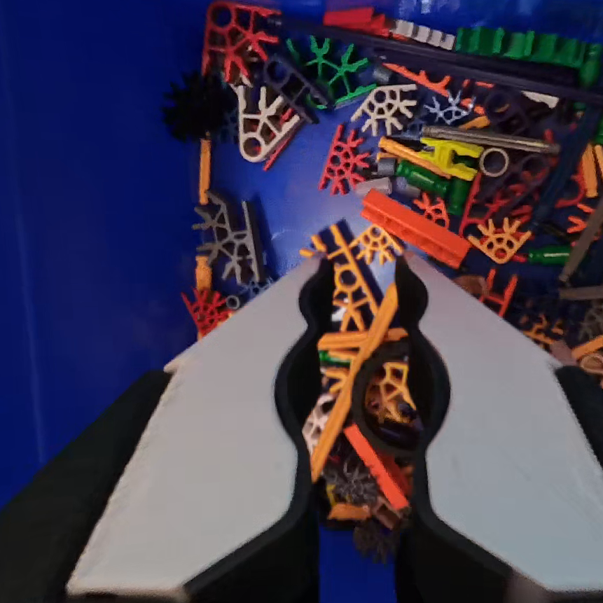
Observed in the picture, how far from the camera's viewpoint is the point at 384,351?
18.9cm

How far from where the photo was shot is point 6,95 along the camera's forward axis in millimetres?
141

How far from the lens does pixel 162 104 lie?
7.31 inches

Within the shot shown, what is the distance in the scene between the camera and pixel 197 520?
2.81 inches

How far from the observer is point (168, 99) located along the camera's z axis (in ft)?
0.608

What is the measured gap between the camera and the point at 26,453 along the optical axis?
0.165 meters

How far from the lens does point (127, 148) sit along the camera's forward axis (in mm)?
176

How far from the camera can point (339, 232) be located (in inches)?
7.75

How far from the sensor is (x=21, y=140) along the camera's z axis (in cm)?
14.6
